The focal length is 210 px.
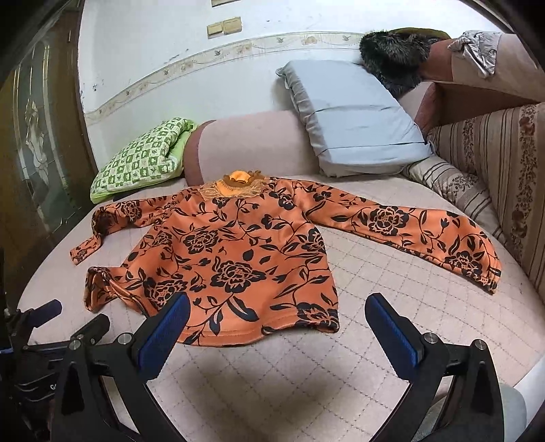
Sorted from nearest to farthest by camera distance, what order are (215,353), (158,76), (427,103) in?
1. (215,353)
2. (427,103)
3. (158,76)

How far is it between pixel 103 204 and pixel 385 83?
126.9 centimetres

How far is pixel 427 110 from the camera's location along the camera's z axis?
0.501 m

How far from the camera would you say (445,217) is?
283 millimetres

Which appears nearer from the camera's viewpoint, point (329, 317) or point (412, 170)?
point (329, 317)

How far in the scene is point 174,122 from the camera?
0.782 m

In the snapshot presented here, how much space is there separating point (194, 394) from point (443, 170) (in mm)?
731

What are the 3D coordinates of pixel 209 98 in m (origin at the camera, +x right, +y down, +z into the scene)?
(-0.316, -0.621, 0.833)

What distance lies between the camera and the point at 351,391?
14.6 cm

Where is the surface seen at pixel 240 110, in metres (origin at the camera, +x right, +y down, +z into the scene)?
(-0.164, -0.553, 0.865)

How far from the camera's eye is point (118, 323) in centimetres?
22.3

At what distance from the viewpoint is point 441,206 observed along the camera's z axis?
1.340 feet

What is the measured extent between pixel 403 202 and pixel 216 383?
20.31 inches

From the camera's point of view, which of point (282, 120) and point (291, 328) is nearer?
point (291, 328)

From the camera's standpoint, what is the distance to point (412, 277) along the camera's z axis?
25.5 cm

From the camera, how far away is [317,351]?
192 mm

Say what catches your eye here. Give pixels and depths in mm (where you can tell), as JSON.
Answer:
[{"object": "shirt", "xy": [238, 258]}, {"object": "green pillow", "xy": [139, 159], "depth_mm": 662}, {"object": "striped cushion", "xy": [477, 190]}]

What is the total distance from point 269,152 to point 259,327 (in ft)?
1.918
